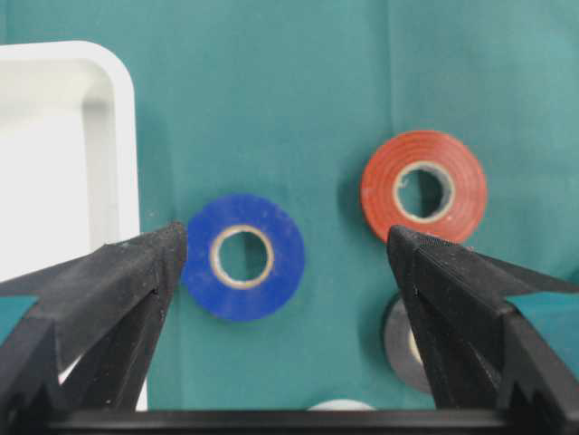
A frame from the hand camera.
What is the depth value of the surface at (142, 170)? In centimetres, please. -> 36.9 centimetres
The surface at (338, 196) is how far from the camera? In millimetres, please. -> 367 millimetres
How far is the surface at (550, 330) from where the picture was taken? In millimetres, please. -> 91 millimetres
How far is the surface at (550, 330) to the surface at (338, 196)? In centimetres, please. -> 27.8 centimetres
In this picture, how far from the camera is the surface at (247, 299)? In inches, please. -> 13.6 inches
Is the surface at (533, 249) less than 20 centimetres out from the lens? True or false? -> false
